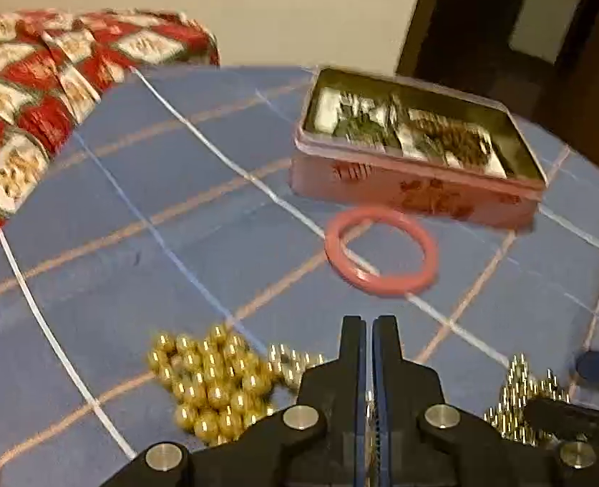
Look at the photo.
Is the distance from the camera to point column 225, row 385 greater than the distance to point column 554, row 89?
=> No
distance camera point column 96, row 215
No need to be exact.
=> Its depth is about 26cm.
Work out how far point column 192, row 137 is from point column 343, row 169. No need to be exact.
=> About 13cm.
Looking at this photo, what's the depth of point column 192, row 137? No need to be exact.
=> About 35cm.
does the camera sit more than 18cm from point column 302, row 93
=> Yes
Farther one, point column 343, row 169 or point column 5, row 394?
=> Point column 343, row 169 is further away.
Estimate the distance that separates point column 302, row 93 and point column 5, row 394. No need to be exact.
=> approx 38cm
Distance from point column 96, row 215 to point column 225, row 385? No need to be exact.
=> Estimated: 15cm.
